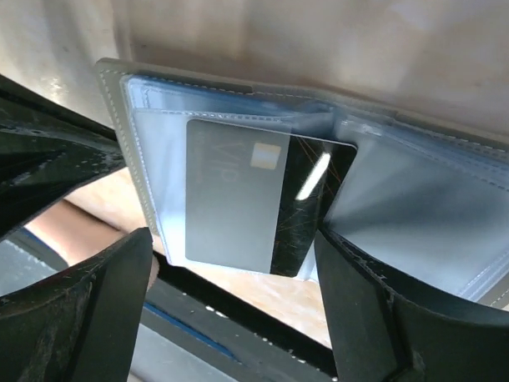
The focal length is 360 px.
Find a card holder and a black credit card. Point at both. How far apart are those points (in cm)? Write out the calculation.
Card holder: pixel (465, 204), depth ≈ 10.9 cm
Black credit card: pixel (265, 175), depth ≈ 12.9 cm
Offset in the image plane ≈ 6.1 cm
Depth offset = 12.9 - 10.9 = 2.0 cm
Distance = sqrt(offset in the image plane^2 + depth offset^2) = sqrt(6.1^2 + 2.0^2) = 6.4 cm
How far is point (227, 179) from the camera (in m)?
0.14
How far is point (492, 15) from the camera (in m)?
0.08
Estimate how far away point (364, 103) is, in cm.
10.7
